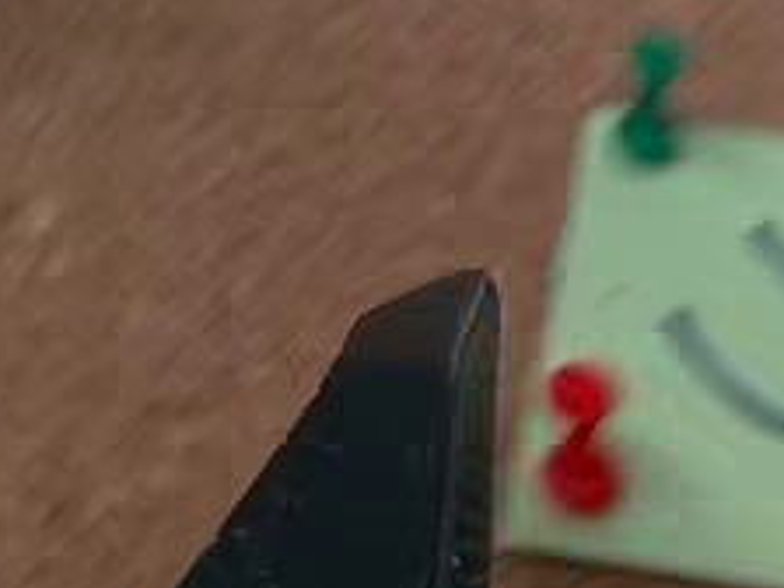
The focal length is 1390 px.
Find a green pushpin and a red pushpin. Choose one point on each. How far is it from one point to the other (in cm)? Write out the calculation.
Green pushpin: at (649, 127), depth ~ 14.9 cm
Red pushpin: at (579, 470), depth ~ 12.6 cm
Gap across the image ~ 3.3 cm
Depth gap = 14.9 - 12.6 = 2.3 cm
Distance = sqrt(gap across the image**2 + depth gap**2) = sqrt(3.3**2 + 2.3**2) = 4.0 cm
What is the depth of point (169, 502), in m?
0.12
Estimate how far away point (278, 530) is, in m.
0.07
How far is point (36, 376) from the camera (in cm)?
13.3
